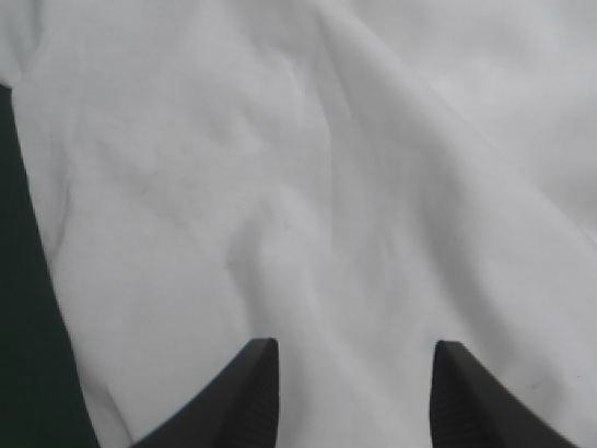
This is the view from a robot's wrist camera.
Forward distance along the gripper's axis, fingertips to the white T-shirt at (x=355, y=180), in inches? 4.6
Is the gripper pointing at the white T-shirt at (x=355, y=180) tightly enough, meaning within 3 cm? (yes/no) Yes
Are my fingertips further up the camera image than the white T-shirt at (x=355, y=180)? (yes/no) No
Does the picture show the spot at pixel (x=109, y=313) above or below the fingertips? Above
